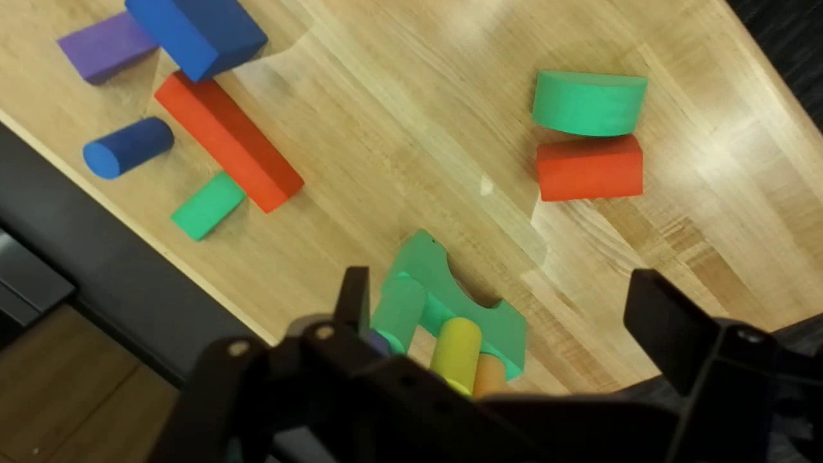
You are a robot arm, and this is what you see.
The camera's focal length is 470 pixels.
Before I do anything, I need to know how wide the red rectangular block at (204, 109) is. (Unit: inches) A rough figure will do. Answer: Around 2 inches, I'd say.
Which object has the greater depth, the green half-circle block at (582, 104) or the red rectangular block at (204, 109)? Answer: The red rectangular block is further.
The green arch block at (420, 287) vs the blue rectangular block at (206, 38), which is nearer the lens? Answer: Closer: the blue rectangular block
